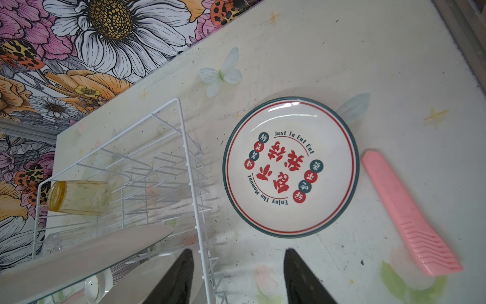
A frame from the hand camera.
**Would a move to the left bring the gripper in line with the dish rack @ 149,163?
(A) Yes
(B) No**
A

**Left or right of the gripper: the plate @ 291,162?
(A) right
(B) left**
A

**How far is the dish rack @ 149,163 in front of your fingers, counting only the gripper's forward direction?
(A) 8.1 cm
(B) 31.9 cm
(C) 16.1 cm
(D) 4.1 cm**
B

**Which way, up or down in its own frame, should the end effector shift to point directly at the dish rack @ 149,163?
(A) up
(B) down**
B

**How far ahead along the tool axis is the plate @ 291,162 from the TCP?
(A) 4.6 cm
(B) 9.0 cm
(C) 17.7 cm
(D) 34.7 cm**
C

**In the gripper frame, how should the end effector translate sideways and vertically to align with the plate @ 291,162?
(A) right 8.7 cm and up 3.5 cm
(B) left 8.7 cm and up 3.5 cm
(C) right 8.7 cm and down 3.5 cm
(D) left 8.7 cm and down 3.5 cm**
C

